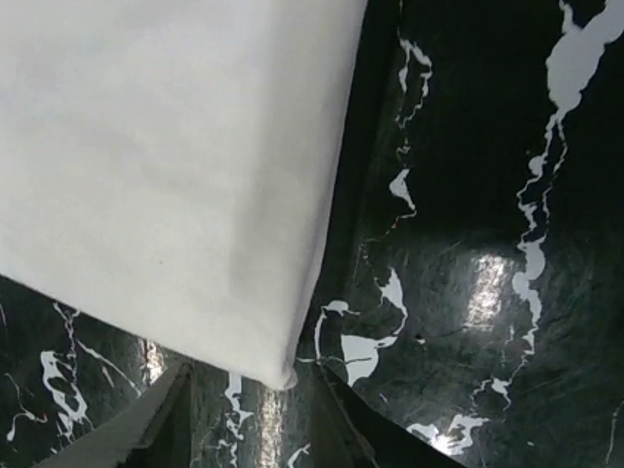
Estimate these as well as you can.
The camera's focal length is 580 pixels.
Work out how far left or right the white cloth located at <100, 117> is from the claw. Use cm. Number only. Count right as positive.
-4
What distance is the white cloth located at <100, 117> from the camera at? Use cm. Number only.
17
